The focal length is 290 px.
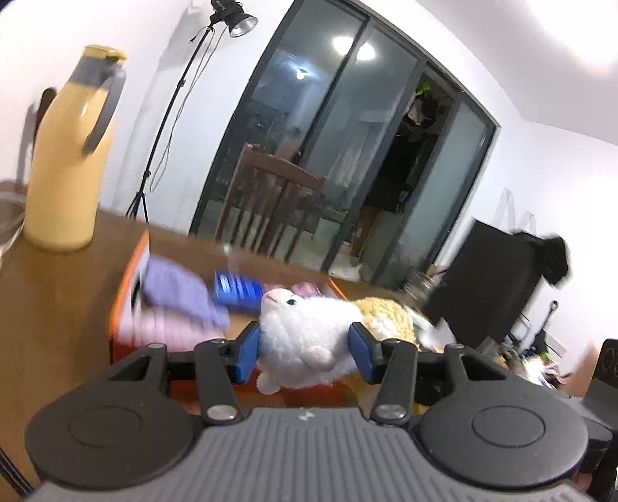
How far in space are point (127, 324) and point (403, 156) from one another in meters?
3.180

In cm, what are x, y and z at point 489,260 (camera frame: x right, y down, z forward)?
(44.8, 0.7, 60.7)

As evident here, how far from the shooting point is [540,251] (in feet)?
1.560

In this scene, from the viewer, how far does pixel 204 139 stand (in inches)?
63.63

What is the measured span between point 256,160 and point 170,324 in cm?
101.1

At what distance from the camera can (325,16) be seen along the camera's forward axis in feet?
5.036

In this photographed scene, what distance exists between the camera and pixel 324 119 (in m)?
1.881

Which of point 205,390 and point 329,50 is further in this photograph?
point 329,50

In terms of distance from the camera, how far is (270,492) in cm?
3.7

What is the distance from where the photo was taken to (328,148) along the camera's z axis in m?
2.035

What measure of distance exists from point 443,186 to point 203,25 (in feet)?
7.760

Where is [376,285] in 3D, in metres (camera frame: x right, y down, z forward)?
(0.672, 0.261, 2.719)

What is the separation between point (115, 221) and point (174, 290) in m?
0.288

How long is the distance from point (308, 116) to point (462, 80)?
1475 millimetres

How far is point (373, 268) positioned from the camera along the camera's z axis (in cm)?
282.9

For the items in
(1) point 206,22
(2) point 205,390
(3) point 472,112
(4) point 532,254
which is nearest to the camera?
(2) point 205,390

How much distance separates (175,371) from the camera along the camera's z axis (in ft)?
0.282

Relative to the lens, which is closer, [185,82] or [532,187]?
[185,82]

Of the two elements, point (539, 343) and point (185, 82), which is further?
point (539, 343)

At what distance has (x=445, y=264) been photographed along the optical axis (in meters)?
2.680

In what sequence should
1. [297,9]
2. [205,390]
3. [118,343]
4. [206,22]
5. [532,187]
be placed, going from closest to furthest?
[205,390], [118,343], [206,22], [297,9], [532,187]

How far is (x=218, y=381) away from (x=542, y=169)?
3574 millimetres

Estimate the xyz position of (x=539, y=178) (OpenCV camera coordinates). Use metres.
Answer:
(2.567, -0.876, 2.323)
